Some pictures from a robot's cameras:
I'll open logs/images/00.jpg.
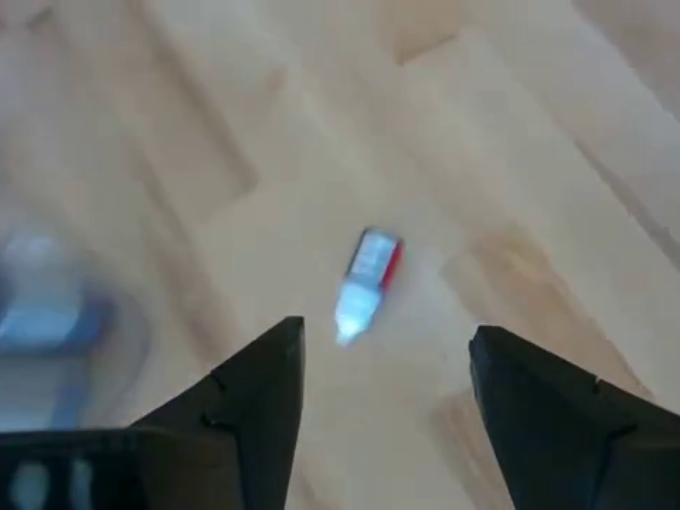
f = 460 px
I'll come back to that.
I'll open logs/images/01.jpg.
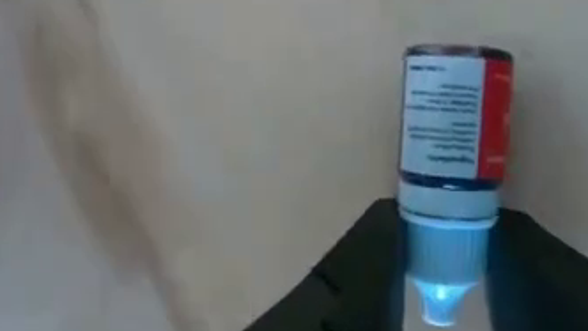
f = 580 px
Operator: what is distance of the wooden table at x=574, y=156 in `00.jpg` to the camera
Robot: 8.5 inches
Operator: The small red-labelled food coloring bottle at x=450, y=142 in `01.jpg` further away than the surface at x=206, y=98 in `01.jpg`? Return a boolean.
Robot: false
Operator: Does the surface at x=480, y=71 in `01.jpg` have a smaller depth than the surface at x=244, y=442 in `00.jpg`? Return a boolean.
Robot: false
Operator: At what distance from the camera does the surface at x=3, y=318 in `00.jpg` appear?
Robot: 8.7 inches
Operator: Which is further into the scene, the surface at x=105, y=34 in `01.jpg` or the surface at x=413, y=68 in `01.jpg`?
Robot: the surface at x=105, y=34 in `01.jpg`
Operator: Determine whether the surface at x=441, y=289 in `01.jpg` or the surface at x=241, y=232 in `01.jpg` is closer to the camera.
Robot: the surface at x=441, y=289 in `01.jpg`
